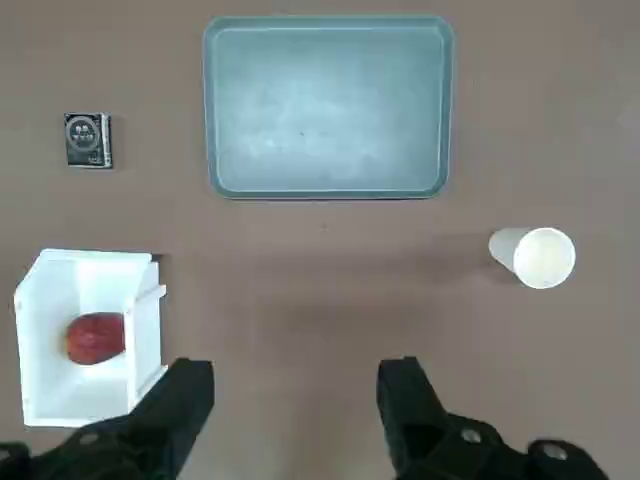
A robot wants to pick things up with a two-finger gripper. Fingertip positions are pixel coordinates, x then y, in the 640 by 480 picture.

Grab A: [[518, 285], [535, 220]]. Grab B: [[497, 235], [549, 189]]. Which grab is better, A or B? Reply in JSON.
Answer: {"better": "A", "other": "slips"}

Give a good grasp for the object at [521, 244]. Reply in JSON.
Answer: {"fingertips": [[518, 285], [546, 222]]}

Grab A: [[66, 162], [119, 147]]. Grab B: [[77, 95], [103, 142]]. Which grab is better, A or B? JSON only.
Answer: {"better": "A", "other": "finger_hits_object"}

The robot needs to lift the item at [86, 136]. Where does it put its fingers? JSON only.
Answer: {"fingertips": [[88, 110], [102, 172]]}

